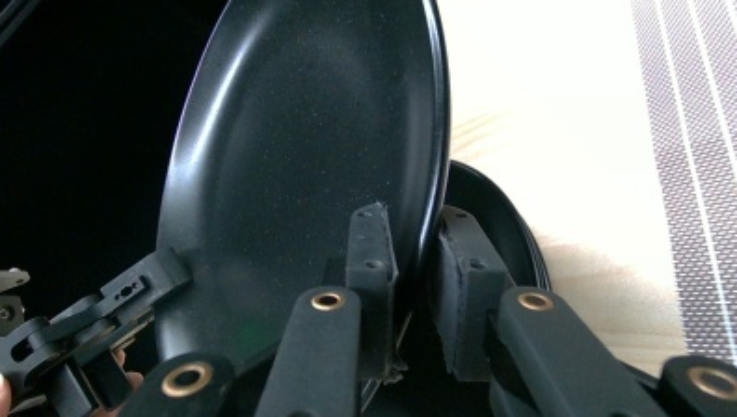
> farther from camera: the spot at <488, 330> than the spot at <285, 51>?
no
> Is it the spot at <529, 306> or the spot at <40, 390> that's farther from the camera?
the spot at <40, 390>
> What depth would a depth sensor at the camera report for the spot at <90, 341>? Don't use digits.
twenty-one centimetres
> Estimate the distance between the camera and the spot at <280, 6>. Don't use digits.
twenty-one centimetres
> If I drew a straight line from the spot at <285, 51> to the spot at <90, 341>, how long would it be? Don't use digits.
eighteen centimetres
> Estimate the camera's range to the spot at <227, 228>. Don't use digits.
twenty-two centimetres
